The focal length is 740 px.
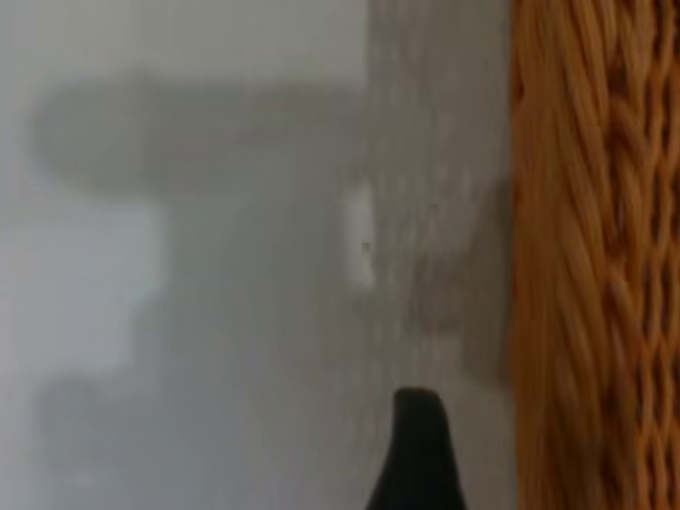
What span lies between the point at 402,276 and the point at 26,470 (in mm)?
118

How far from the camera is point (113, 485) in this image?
20.7cm

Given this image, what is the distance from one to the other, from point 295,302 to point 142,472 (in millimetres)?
64

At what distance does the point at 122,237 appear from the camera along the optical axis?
20.6 cm

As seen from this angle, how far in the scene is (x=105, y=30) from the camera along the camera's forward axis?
204 mm

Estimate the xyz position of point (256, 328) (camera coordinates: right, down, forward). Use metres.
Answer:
(-0.024, 0.021, 0.213)

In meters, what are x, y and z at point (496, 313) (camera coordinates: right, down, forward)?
(0.047, 0.018, 0.224)

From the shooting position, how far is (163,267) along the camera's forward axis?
0.21 m

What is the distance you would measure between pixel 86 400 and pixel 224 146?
0.08 meters

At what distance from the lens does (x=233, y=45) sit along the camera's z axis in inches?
8.25

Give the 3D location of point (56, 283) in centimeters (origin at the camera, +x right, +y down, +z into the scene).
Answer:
(-7.7, 0.8, 20.3)

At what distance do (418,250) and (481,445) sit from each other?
2.46 inches

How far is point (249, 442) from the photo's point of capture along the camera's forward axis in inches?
8.40

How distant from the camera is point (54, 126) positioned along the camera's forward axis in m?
0.20

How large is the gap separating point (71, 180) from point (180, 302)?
4.4 cm

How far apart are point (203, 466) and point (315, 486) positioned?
0.03 m

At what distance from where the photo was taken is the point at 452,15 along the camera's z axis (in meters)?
0.22

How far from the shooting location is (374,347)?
21.9 centimetres
